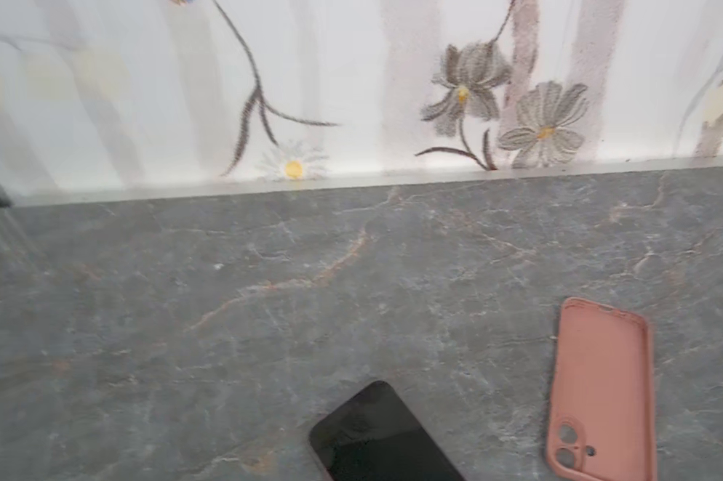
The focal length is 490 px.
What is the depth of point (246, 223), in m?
0.483
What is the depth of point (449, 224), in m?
0.491
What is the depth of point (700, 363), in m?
0.399
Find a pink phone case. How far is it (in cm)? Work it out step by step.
Pixel: (600, 442)
Opposite edges: (551, 394), (654, 403)
Apparent size = √((654 − 551)² + (403 − 394)²) = 103 px
True size ≈ 7.8 cm
Distance = focal length × true size ÷ apparent size = 490 × 7.8 ÷ 103 = 37.1 cm
